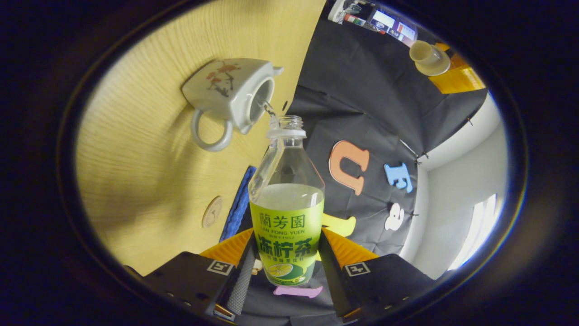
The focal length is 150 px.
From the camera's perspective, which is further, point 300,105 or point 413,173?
point 413,173

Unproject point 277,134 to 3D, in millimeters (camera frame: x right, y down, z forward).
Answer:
(-10, -26, 103)

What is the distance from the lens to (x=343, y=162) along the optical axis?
83.3cm

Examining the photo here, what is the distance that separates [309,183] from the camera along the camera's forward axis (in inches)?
3.99

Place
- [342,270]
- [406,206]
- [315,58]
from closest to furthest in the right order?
[342,270], [315,58], [406,206]

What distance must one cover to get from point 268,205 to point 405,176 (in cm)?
143.4

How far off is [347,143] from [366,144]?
191 millimetres

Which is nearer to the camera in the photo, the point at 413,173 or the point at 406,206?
the point at 406,206

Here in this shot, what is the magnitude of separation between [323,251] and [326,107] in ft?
3.254

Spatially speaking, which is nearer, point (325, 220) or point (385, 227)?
point (325, 220)

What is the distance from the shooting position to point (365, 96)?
2.592ft

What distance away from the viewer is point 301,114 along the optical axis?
84.3 cm

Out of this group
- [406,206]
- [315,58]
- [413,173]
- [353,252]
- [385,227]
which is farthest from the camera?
[413,173]

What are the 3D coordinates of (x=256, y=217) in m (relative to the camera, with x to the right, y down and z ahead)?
(-0.025, 0.043, 0.101)

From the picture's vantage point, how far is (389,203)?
0.869 meters

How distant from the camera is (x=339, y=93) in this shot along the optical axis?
83.6cm

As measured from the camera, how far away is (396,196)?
0.911 metres

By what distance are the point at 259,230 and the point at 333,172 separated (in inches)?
29.13

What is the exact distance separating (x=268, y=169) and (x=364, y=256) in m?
0.104

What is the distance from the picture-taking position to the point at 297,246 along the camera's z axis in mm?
95

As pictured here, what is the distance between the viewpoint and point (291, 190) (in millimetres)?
96

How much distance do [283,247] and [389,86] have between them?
1.077m

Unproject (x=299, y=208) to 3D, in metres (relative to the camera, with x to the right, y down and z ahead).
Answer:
(0.006, 0.031, 0.092)
